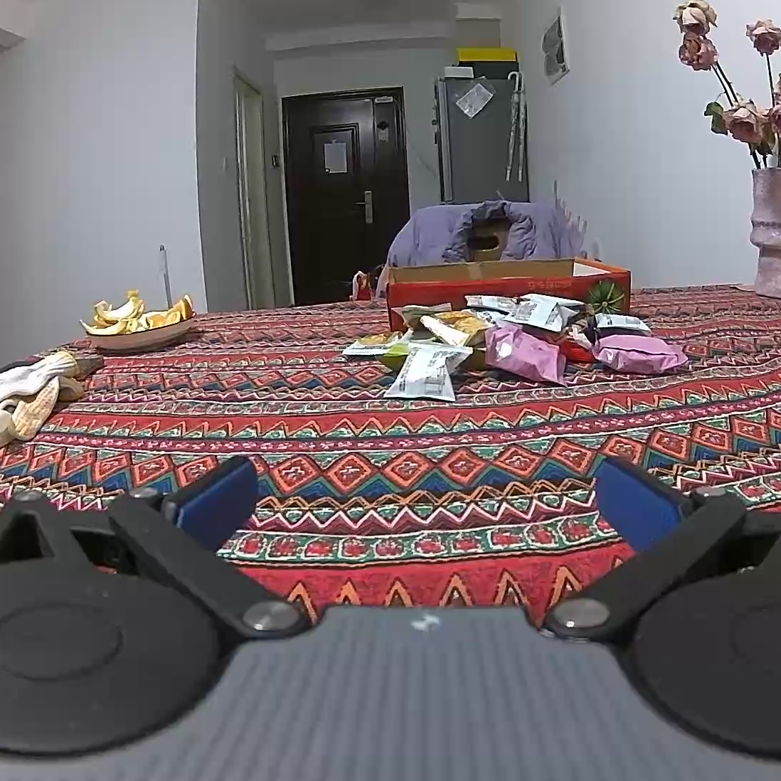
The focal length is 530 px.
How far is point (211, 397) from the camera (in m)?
0.46
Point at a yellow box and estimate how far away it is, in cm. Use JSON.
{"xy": [485, 54], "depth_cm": 320.9}
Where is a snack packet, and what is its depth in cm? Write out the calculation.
Pixel: (505, 341)
Edges: (486, 340), (564, 367)
Size in the image = √((564 - 486)² + (367 - 340)²) = 83 px
Real size ≈ 7.9 cm
Depth = focal length · real size / size in the image = 530 · 7.9 / 83 = 50.4 cm
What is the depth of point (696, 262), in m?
1.38
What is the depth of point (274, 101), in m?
4.56
